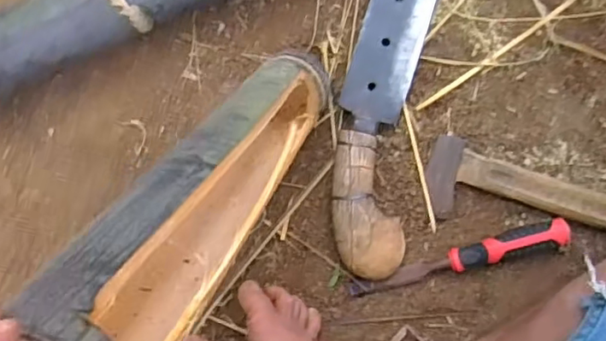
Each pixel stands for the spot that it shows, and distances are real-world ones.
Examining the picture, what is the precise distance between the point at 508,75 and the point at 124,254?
517mm

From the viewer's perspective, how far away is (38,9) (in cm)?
60.0

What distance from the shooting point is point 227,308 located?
0.65m

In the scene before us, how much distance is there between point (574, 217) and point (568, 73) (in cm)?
16.2

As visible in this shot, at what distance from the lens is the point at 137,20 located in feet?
2.08

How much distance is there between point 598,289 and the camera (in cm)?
40.6

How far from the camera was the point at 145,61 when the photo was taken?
0.69 metres

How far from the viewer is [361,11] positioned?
2.274ft

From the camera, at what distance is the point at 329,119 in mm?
674

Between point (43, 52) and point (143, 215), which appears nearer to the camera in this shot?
point (143, 215)

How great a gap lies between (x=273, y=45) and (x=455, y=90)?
0.697 ft

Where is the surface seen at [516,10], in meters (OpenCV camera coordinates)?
(0.239, -0.178, 0.681)

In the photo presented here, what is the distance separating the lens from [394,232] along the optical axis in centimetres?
62.9

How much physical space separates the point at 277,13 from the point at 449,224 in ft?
1.02

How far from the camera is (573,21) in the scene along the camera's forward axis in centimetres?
67.0

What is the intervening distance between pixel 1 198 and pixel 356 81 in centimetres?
42.9

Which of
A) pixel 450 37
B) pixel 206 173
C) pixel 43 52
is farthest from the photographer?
pixel 450 37

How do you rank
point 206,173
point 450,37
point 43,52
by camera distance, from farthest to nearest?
point 450,37, point 43,52, point 206,173

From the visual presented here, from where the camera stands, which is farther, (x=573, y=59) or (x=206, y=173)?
(x=573, y=59)

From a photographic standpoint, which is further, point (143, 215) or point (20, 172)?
point (20, 172)

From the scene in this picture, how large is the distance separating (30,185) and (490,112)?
1.739ft

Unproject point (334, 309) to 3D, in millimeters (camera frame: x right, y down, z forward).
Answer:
(34, 153, 645)

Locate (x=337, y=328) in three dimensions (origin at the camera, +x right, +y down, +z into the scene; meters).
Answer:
(0.037, 0.175, 0.647)
